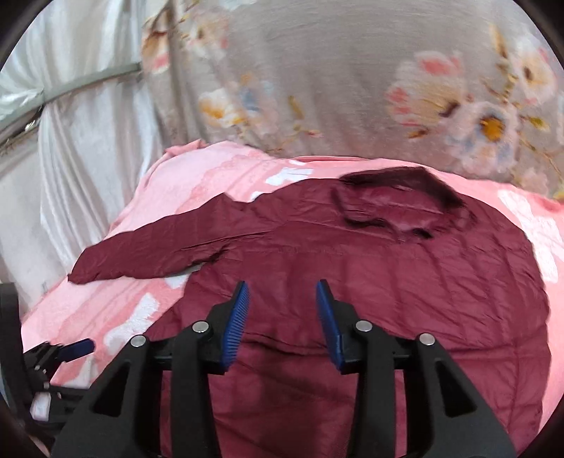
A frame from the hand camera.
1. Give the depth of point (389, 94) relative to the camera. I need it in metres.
Somewhere near 0.332 metres.
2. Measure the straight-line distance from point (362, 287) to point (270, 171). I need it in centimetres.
That's roughly 38.5 centimetres.
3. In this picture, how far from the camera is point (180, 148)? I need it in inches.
The depth is 24.2 inches.
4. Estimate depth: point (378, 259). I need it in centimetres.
Maybe 25.7 centimetres.
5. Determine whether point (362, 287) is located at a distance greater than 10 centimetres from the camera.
yes
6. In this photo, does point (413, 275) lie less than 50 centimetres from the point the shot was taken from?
yes
